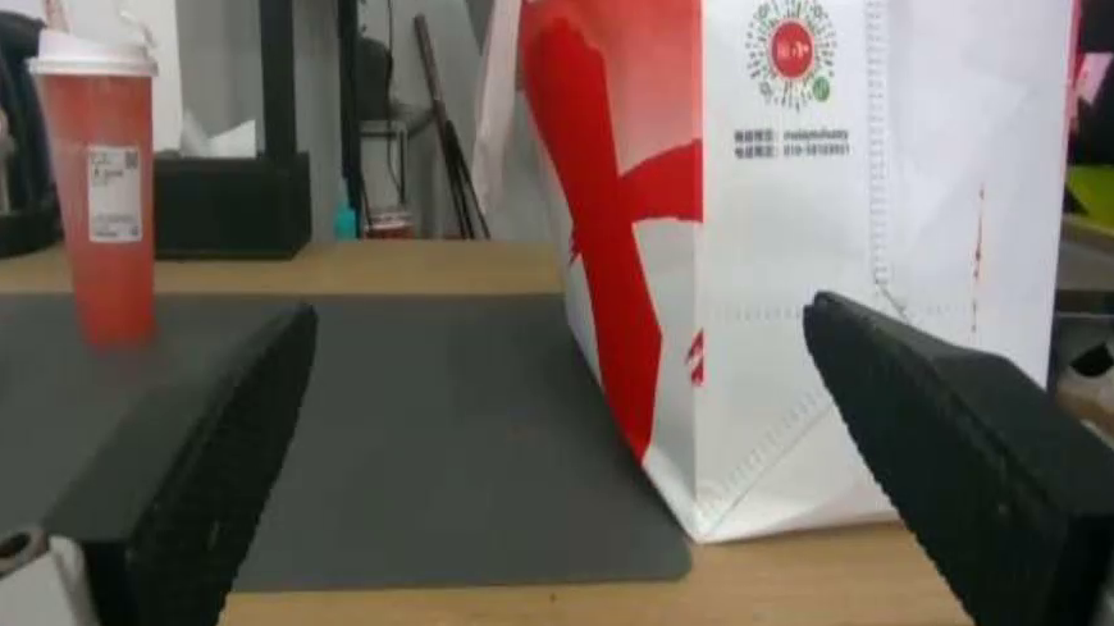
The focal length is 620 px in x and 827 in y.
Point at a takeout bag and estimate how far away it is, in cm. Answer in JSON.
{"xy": [840, 178], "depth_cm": 29.4}
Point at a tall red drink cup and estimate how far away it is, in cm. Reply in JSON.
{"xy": [97, 190], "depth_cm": 50.1}
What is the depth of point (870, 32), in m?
0.29
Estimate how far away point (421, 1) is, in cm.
286.4
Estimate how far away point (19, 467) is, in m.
0.36
